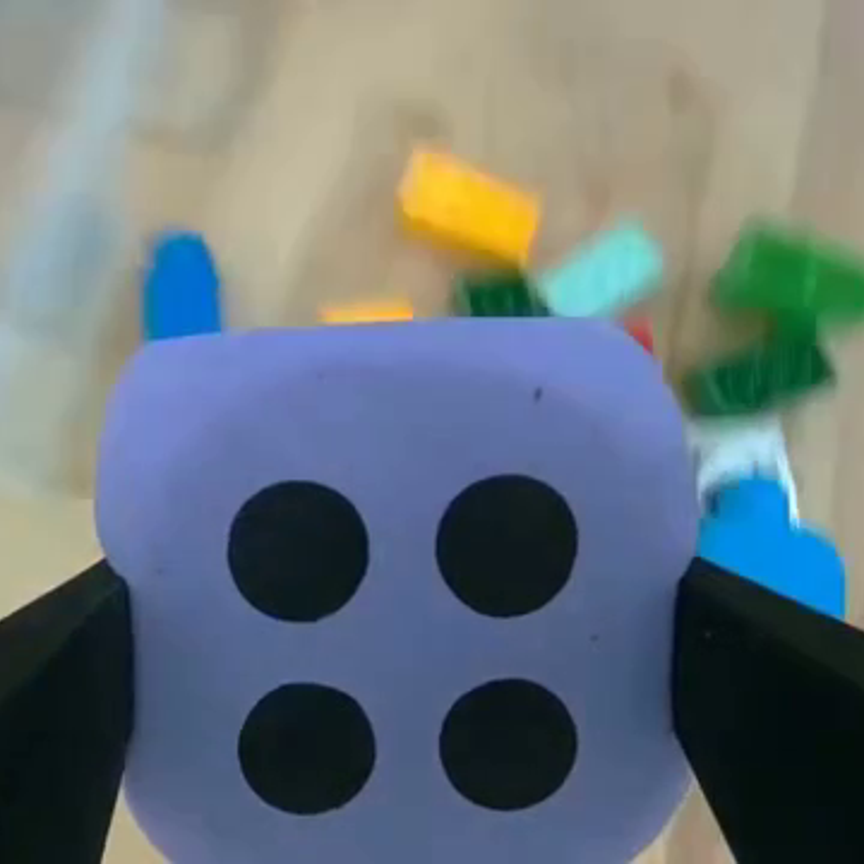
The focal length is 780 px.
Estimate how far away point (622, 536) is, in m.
0.09
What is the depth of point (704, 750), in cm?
8.9
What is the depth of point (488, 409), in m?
0.09
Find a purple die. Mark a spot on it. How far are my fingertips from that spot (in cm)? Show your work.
Where the fingertips would meet: pixel (395, 576), depth ~ 11.0 cm
Purple die: pixel (399, 514), depth ~ 9.0 cm
Forward = object depth - fingertip depth = 9.0 - 11.0 = -2.0 cm
Right of the fingertips ~ -0.1 cm
Down from the fingertips ~ -1.0 cm
Total distance = sqrt(forward**2 + right**2 + down**2) = sqrt((-2.0)**2 + (-0.1)**2 + (-1.0)**2) = 2.2 cm
